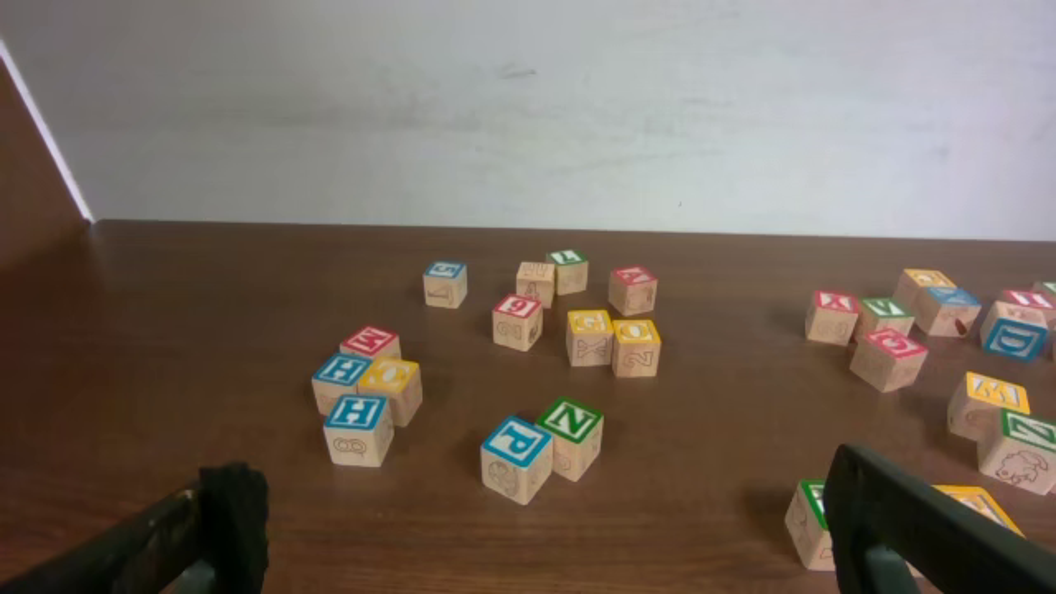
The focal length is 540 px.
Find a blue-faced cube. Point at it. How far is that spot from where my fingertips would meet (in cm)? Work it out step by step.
Where the fingertips would meet: at (522, 487), depth ≈ 9.5 cm
Blue-faced cube: at (518, 446), depth ≈ 29.0 cm
Ahead = object depth − fingertip depth = 29.0 − 9.5 = 19.5 cm
Right of the fingertips ≈ -0.4 cm
Down from the fingertips ≈ 4.6 cm
Distance = √(ahead² + right² + down²) = √(19.5² + (-0.4)² + 4.6²) = 20.0 cm
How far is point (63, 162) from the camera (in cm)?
61.2
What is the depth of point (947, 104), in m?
0.538
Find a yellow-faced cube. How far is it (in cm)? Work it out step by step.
Location: (636, 348)
Edge pixels: (636, 320), (636, 377)
Span in pixels = 377 − 320 = 57 px
Physical span ≈ 4.1 cm
Distance = focal length × physical span ÷ span in pixels = 540 × 4.1 ÷ 57 = 38.8 cm
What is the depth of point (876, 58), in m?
0.520
